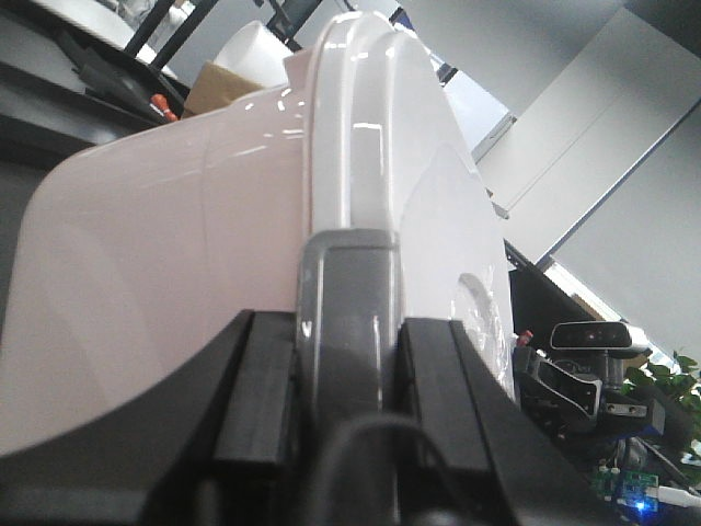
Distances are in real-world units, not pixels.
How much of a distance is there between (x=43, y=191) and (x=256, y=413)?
5.45 inches

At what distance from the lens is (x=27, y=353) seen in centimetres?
16.9

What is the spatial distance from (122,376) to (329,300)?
3.04 inches

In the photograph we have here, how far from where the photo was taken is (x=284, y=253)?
0.13m

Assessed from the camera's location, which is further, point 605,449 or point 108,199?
point 605,449

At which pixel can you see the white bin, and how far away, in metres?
(164, 252), 0.150 metres

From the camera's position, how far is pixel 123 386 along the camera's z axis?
147 millimetres

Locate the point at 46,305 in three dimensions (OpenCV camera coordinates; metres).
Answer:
(-0.088, 0.019, 0.166)

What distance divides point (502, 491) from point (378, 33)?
0.12 metres

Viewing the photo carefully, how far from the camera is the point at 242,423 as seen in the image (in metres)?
0.08

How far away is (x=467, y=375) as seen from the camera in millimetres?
92

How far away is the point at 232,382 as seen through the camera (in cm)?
9.0

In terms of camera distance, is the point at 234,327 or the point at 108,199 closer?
the point at 234,327

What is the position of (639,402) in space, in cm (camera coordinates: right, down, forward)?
(22.2, 11.8, 39.6)

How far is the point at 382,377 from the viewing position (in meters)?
0.10

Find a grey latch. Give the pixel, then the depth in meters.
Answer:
[344,295], 0.103 meters

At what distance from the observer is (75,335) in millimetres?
159

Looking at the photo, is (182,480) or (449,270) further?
(449,270)

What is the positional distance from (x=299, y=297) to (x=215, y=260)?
44 millimetres
